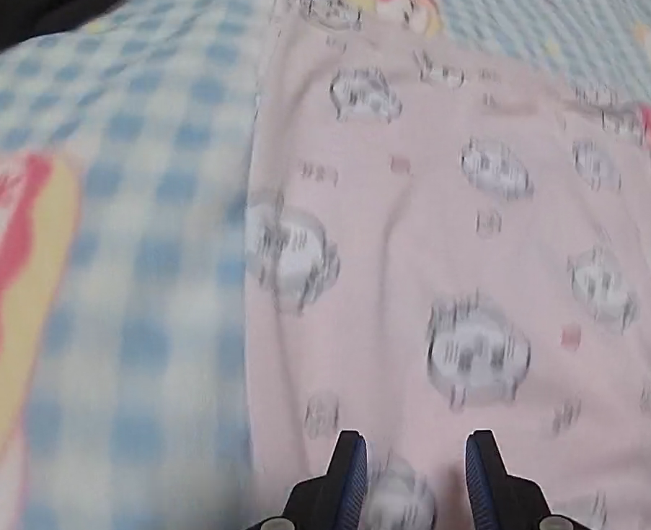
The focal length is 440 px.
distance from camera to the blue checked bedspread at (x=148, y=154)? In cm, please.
17.8cm.

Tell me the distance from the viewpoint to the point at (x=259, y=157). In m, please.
0.189m.

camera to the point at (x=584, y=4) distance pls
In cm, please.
45.8cm.

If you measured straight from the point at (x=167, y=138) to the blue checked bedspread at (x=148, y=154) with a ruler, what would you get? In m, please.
0.012m.

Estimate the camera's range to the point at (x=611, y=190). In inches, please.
9.4in.

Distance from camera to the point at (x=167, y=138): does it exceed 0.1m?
Yes.

